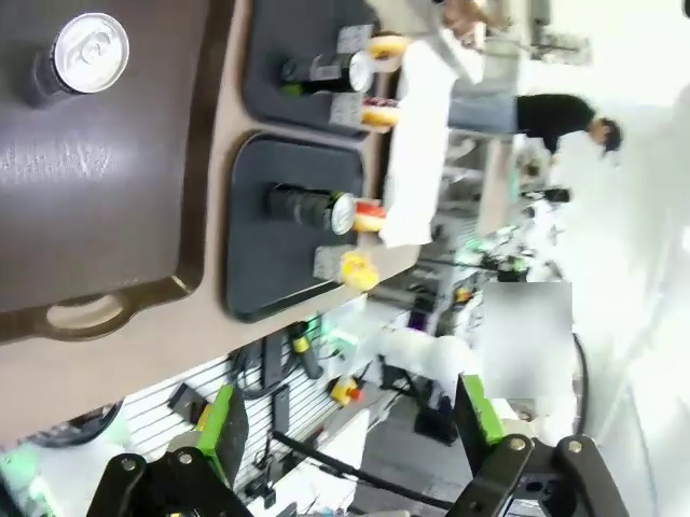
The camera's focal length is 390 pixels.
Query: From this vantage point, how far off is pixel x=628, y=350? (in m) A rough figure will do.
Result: 3.68 m
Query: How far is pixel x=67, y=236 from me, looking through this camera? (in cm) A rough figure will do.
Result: 29 cm
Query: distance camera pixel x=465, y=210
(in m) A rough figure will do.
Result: 2.73 m
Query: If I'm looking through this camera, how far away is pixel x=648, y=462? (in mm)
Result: 2110 mm
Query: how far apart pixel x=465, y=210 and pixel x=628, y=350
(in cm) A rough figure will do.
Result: 300 cm
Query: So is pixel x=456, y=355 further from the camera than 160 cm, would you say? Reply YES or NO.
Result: NO
